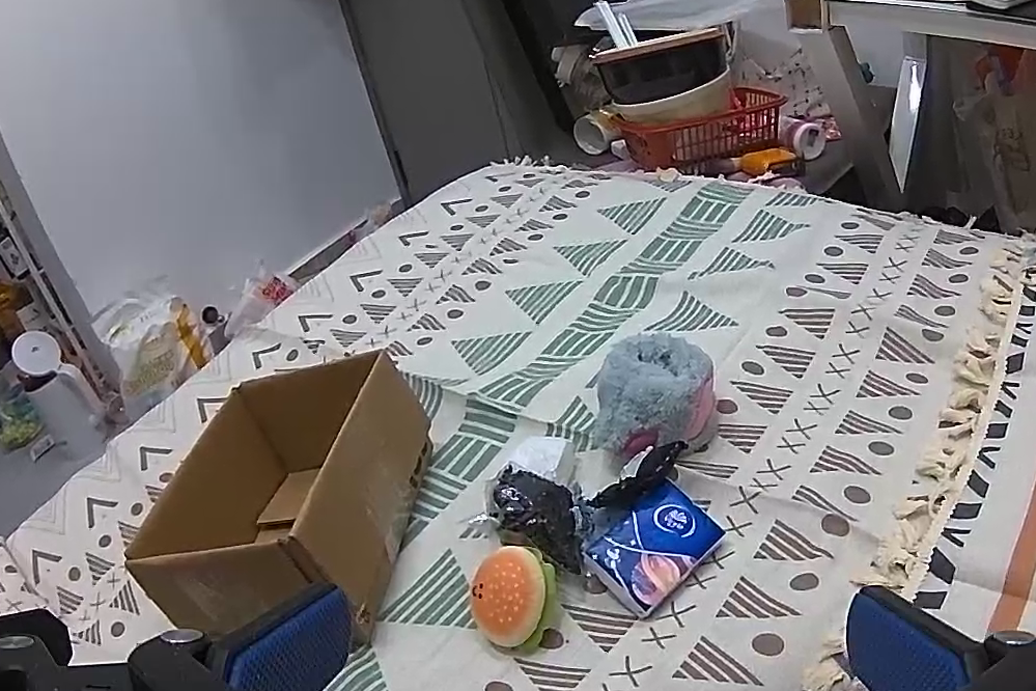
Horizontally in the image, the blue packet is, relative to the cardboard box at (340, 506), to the right.
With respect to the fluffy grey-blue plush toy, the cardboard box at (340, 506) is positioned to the left in the frame.
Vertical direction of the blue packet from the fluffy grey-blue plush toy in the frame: down
